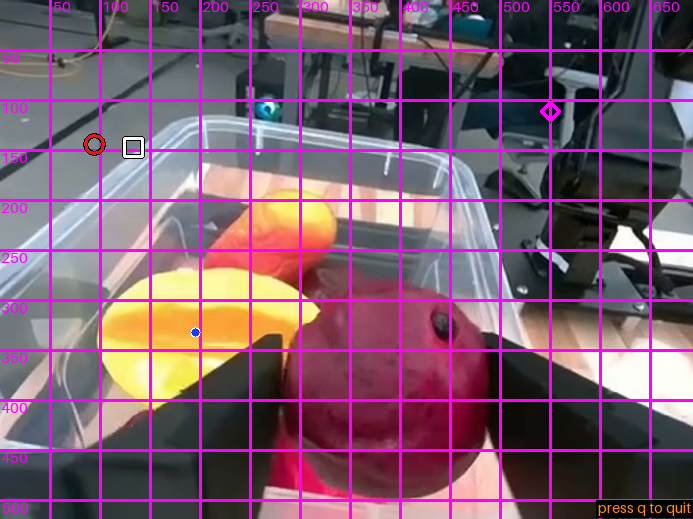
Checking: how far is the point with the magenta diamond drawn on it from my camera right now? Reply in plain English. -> From where the picture was taken, the point with the magenta diamond drawn on it is about 76.7 inches away.
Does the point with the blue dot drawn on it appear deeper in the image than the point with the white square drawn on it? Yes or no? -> no
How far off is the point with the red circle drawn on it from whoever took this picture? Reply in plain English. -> The z-distance from the camera to the point with the red circle drawn on it is 98.6 inches.
